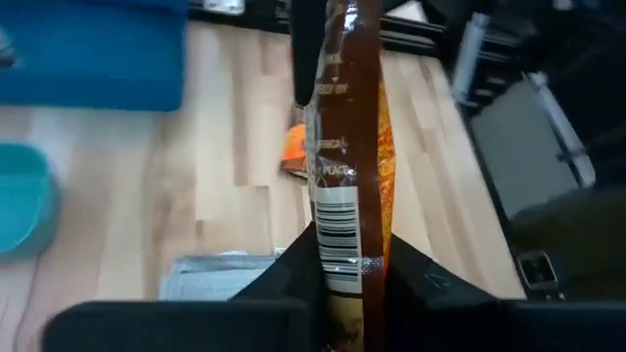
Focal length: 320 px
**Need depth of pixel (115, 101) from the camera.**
38 cm, roughly.

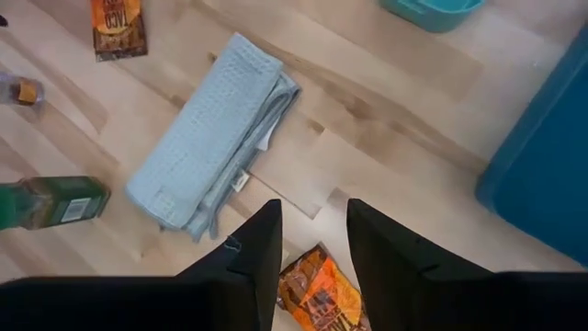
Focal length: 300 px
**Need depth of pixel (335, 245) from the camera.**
31 cm, roughly.

